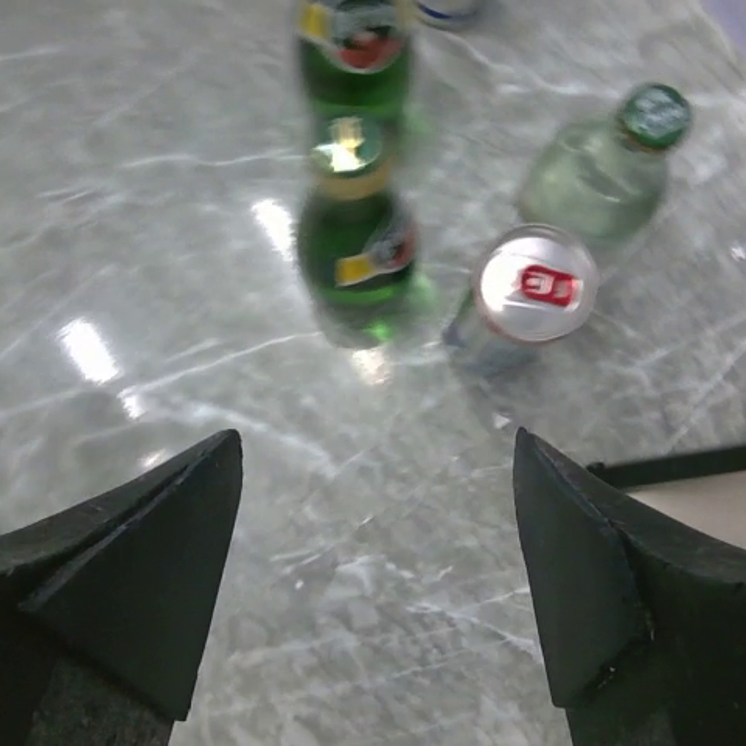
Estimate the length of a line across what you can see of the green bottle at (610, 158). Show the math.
Real size ~ 5.3 cm
Endpoints: (557, 137), (667, 181)
Size in pixels = sqrt((667 - 557)**2 + (181 - 137)**2) = 118 px
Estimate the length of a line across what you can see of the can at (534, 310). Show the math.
Real size ~ 4.8 cm
Endpoints: (473, 279), (572, 330)
Size in pixels = sqrt((572 - 473)**2 + (330 - 279)**2) = 111 px
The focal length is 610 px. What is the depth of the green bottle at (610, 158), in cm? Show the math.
Depth = focal length * real size / size in pixels = 610 * 5.3 / 118 = 27.4 cm
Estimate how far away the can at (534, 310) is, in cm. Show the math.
Depth = focal length * real size / size in pixels = 610 * 4.8 / 111 = 26.4 cm
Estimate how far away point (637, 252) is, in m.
0.403
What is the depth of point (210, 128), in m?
0.402
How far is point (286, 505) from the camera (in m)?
0.376
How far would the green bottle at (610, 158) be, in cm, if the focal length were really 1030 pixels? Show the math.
Depth = focal length * real size / size in pixels = 1030 * 5.3 / 118 = 46.3 cm
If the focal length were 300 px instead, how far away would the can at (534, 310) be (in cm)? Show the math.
Depth = focal length * real size / size in pixels = 300 * 4.8 / 111 = 13.0 cm
